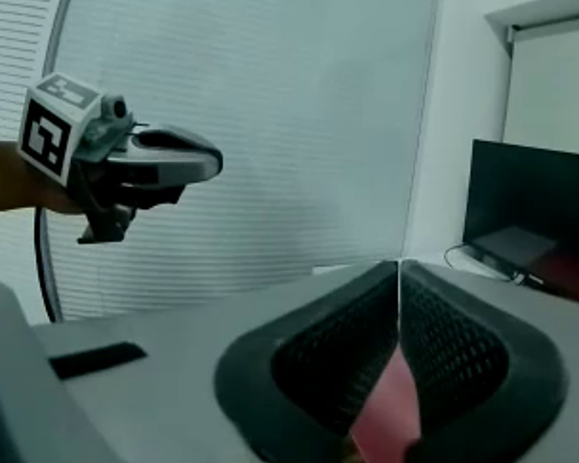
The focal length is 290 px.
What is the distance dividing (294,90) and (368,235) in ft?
1.794

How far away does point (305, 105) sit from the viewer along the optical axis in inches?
32.19

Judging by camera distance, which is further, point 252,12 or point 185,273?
point 185,273

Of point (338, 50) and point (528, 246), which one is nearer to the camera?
point (528, 246)

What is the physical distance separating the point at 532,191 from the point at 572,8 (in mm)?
782

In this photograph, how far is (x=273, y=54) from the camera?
2.446 feet

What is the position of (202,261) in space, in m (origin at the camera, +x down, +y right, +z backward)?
(0.093, -0.251, -0.919)

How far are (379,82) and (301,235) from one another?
1.842 ft

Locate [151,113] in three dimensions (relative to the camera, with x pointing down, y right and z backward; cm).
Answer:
(-28.3, -38.7, -75.7)

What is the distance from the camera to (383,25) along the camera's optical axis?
0.758 meters

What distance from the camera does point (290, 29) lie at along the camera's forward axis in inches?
28.57

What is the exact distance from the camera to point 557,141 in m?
0.716

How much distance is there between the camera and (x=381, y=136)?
89.6 cm

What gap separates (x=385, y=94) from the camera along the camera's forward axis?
0.847m

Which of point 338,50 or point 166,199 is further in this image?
point 338,50

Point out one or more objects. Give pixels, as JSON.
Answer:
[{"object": "mat", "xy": [387, 408]}]

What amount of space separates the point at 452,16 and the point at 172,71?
1021 mm

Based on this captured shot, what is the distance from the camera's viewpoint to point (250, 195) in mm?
879
